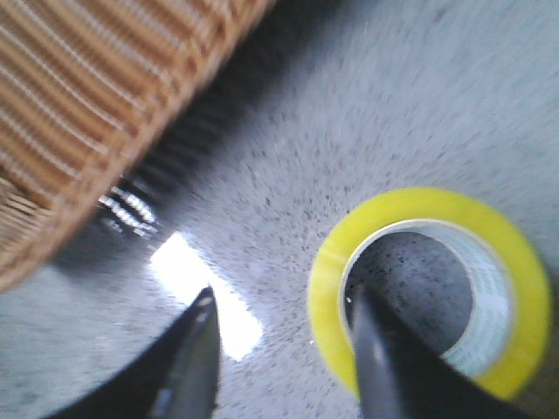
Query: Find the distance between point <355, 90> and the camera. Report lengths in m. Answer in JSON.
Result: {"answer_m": 0.258}
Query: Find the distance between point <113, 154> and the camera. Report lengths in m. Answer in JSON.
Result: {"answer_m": 0.201}
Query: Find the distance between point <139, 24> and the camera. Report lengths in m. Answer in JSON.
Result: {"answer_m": 0.266}
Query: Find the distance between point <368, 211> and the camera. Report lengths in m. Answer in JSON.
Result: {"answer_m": 0.208}
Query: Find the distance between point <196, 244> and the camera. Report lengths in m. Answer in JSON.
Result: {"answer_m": 0.259}
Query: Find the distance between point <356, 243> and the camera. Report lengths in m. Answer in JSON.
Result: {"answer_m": 0.206}
